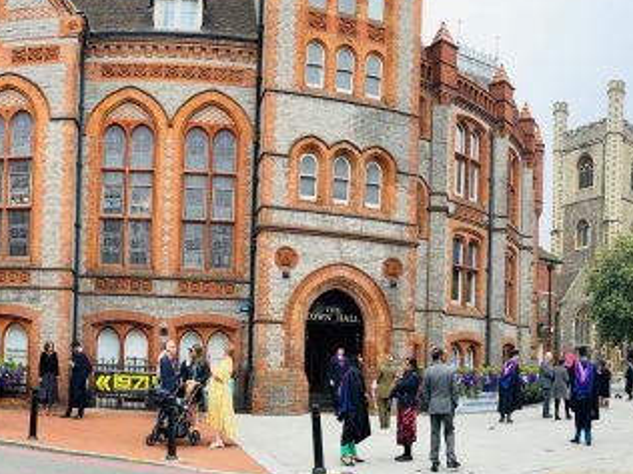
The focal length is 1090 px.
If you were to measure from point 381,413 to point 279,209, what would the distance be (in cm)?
674

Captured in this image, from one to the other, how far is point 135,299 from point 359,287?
5.35 m

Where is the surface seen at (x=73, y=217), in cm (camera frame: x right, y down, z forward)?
(-551, -47, 2748)

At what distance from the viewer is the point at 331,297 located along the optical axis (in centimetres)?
2694

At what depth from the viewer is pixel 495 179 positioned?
1280 inches

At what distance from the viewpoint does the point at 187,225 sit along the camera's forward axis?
27.8m

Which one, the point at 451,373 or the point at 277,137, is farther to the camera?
the point at 277,137

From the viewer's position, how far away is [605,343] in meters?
60.5

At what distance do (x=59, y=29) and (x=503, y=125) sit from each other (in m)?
12.6

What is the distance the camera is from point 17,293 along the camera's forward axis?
27.5 metres

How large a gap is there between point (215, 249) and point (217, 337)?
2.14 meters

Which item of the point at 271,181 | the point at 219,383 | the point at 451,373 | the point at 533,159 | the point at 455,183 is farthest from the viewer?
the point at 533,159

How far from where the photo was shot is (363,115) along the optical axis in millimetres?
26646

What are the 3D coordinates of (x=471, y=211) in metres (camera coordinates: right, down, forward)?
(4.46, -0.75, 31.21)

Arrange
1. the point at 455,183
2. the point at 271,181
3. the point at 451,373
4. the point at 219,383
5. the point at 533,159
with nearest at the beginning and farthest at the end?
the point at 451,373 < the point at 219,383 < the point at 271,181 < the point at 455,183 < the point at 533,159

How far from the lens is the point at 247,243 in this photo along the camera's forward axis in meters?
27.4

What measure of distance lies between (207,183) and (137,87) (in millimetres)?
2796

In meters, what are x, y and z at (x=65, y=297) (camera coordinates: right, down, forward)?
(-5.60, 1.39, 27.07)

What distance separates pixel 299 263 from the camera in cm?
2577

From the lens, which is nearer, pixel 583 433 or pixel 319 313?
pixel 583 433

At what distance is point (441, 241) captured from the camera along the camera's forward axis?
29214 mm

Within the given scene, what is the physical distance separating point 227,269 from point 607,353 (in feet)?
169

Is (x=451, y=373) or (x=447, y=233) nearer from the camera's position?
(x=451, y=373)
